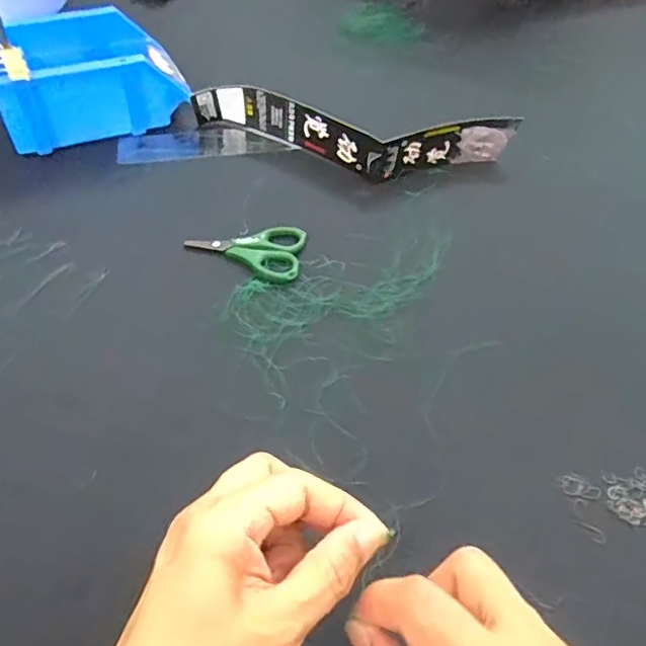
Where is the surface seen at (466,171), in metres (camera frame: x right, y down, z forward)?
(0.144, -0.152, 0.573)

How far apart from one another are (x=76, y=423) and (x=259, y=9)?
720 mm

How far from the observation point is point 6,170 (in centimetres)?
52.9

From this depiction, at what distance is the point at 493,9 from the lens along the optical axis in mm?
783

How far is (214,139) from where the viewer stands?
1.972 feet

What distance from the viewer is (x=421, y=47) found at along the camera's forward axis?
841 mm

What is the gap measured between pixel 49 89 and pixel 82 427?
31.6 cm

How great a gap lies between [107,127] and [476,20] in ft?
1.776

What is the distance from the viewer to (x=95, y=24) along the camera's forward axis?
0.583 metres

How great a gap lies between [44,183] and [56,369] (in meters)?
0.221

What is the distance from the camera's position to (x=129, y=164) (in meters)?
0.547

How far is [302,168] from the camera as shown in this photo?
0.562m

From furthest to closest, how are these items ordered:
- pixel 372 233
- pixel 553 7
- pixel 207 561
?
pixel 553 7 > pixel 372 233 > pixel 207 561

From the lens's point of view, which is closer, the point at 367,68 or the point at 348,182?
the point at 348,182

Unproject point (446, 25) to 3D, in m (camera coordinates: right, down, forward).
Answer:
(0.176, -0.426, 0.818)

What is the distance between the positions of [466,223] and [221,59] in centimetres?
53.3

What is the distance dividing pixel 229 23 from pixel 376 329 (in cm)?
63.8

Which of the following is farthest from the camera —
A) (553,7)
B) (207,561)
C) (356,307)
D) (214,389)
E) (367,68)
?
(367,68)

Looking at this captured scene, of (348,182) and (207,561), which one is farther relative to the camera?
(348,182)

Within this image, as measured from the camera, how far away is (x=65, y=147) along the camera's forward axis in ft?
1.797

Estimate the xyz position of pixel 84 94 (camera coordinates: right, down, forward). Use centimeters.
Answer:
(-21.8, -20.9, 52.2)

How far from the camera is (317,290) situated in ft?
1.460

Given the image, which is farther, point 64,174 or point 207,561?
point 64,174
